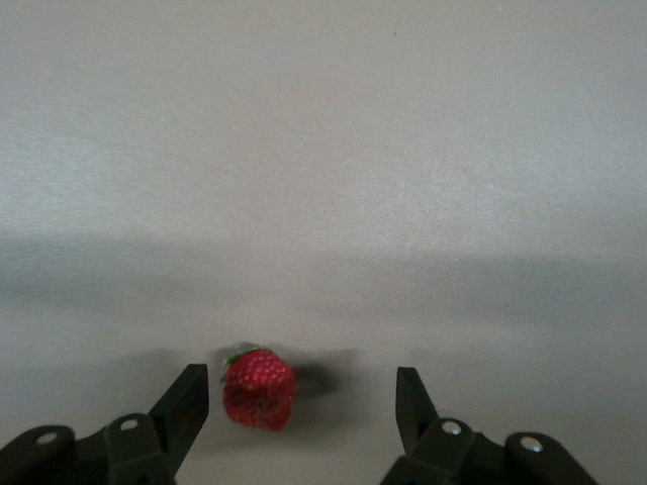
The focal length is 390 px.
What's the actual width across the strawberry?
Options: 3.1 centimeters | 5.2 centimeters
3.1 centimeters
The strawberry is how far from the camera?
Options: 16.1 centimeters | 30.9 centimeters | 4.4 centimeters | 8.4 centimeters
16.1 centimeters
